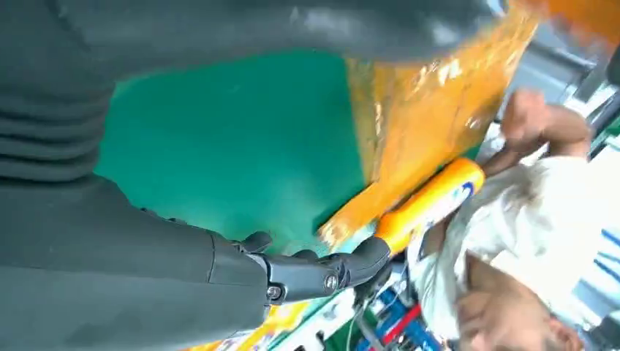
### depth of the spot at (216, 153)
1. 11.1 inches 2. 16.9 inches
1. 11.1 inches

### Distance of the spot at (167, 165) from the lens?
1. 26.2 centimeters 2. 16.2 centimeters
1. 26.2 centimeters

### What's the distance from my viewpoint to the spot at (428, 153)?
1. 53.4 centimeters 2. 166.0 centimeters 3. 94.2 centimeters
1. 53.4 centimeters

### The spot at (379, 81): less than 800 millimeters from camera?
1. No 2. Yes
2. Yes

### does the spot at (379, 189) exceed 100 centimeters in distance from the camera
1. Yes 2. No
2. No

